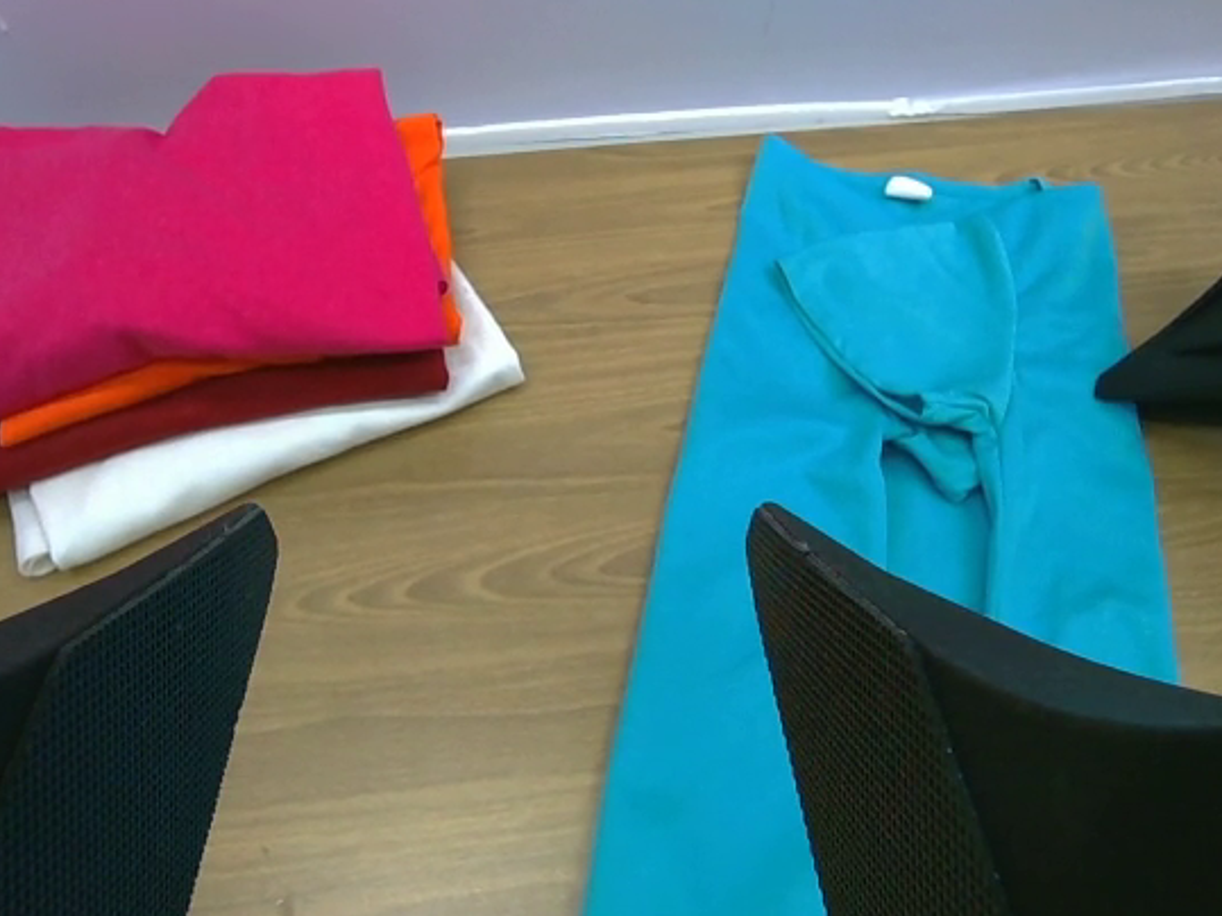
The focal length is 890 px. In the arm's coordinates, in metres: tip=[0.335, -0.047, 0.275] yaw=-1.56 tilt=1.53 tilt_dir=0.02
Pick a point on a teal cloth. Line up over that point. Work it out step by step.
Teal cloth: at (907, 357)
Going straight down, the gripper lands at: (546, 852)
Gap right in the image ≈ 0.194 m
Gap up in the image ≈ 0.236 m
Image right, in the arm's axes = (cos(yaw), sin(yaw)) = (cos(-1.56), sin(-1.56)) = (0.011, -1.000)
Image up, in the arm's axes = (-sin(yaw), cos(yaw)) = (1.000, 0.011)
Move = gap right × image right + gap up × image up = 0.194 × (0.011, -1.000) + 0.236 × (1.000, 0.011) = (0.238, -0.191) m
Goal = tip + move = (0.335, -0.047) + (0.238, -0.191) = (0.573, -0.238) m
Length of the move = √(0.238² + (-0.191)²) = 0.305 m
Already lined up (within 0.02 m)? 0.305 ≥ 0.02, so no
